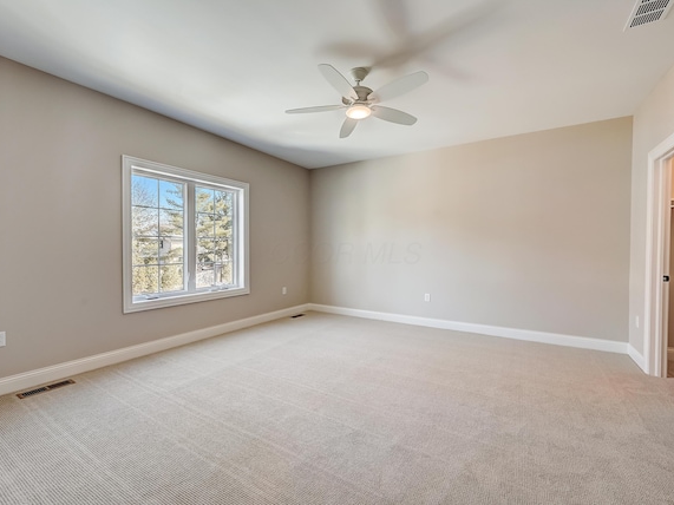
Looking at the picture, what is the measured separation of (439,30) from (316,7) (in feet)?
2.70

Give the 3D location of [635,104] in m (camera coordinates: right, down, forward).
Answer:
(3.06, -1.52, 3.14)

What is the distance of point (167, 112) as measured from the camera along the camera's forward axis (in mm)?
3577

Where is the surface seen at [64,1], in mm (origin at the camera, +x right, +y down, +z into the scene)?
(-1642, -1515, 1955)

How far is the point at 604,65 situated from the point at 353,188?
3531 mm

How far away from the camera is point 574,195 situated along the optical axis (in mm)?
3704

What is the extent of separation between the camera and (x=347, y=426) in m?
2.14

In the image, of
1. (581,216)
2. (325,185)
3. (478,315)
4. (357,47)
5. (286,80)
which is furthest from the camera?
(325,185)

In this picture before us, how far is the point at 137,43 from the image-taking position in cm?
232

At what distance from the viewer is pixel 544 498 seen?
1490mm

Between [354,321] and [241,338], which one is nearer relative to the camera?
[241,338]

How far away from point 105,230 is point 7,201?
709mm

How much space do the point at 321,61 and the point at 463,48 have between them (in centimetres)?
106

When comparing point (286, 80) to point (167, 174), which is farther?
point (167, 174)

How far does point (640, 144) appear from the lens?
3.18 metres

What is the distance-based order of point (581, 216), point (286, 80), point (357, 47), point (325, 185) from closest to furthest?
1. point (357, 47)
2. point (286, 80)
3. point (581, 216)
4. point (325, 185)

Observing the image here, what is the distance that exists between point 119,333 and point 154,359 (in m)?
0.43

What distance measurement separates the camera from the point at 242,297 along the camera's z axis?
470 cm

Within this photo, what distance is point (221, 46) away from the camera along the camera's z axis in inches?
92.2

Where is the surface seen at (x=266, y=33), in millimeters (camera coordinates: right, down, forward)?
(-483, -1507, 2187)

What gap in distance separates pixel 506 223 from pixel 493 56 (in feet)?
7.66

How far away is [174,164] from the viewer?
3.79 m

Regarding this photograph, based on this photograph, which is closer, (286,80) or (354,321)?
(286,80)
